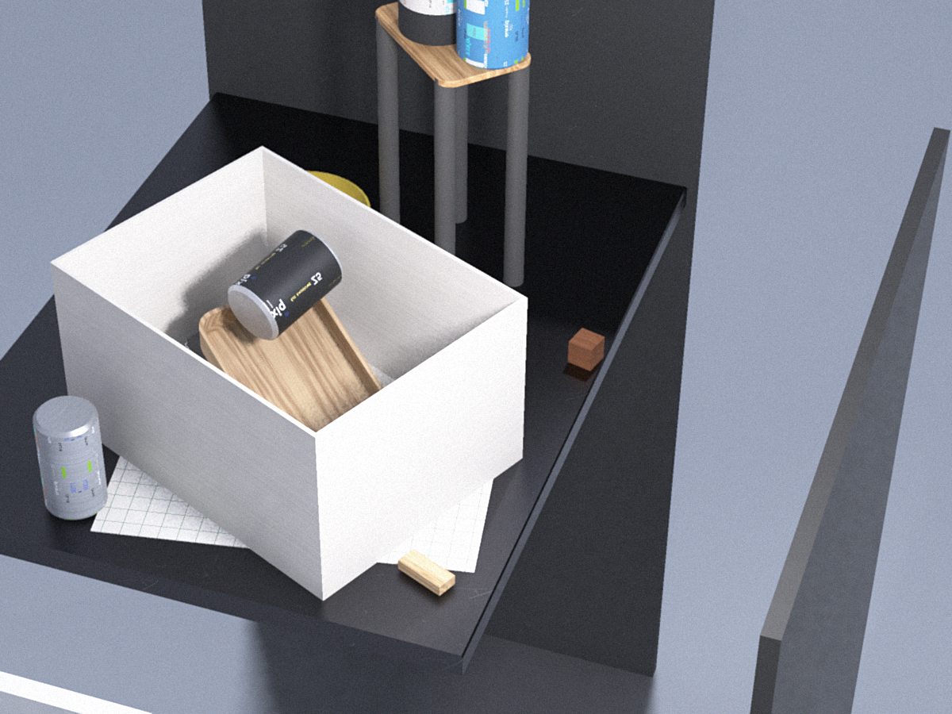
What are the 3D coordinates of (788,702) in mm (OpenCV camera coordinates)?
(313, 347, 2276)

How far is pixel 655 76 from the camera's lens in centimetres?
278.3

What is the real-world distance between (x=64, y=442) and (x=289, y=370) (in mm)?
285

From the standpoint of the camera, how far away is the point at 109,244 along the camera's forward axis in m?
2.42

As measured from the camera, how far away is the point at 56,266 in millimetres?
2361

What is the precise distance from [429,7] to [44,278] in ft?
6.13

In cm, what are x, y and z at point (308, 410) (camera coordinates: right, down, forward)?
(-18.2, 5.8, 245.4)

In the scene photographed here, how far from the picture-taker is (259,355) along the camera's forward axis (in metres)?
2.49

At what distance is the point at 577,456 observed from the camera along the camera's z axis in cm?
321.1

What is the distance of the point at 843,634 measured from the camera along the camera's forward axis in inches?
111.75

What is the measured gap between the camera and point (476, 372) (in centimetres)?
231.8

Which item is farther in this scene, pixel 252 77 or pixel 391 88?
pixel 252 77

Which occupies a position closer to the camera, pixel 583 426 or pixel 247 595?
pixel 247 595

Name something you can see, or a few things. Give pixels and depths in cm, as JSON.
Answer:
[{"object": "can", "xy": [285, 285], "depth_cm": 241.4}, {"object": "block", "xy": [426, 572], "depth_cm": 230.7}]

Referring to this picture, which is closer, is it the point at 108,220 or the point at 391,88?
the point at 391,88

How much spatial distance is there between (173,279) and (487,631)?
115.8 cm

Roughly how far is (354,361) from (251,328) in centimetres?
11.8

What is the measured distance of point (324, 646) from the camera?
347.9cm
